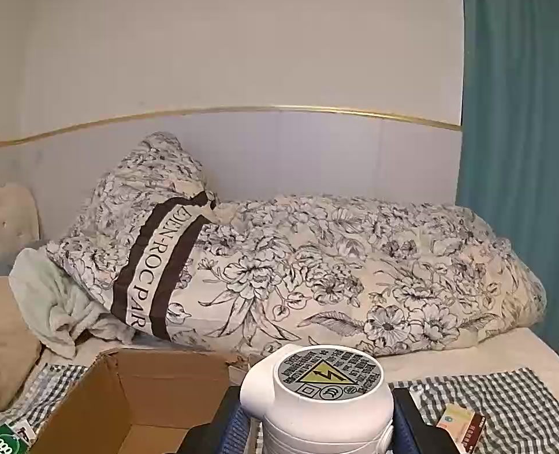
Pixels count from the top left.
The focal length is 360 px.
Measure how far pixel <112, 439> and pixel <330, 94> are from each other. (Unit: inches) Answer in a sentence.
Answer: The distance from pixel <112, 439> to pixel <330, 94> is 51.7 in.
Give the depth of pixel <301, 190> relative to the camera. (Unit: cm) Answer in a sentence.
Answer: Pixel <301, 190> sits 141.5 cm from the camera.
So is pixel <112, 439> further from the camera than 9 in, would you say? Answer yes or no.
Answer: yes
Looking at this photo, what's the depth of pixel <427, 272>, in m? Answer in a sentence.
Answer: From where the picture was taken, pixel <427, 272> is about 0.798 m away.
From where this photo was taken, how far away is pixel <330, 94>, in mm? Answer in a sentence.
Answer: The estimated depth of pixel <330, 94> from the camera is 1337 mm.
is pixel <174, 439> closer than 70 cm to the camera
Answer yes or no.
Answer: yes
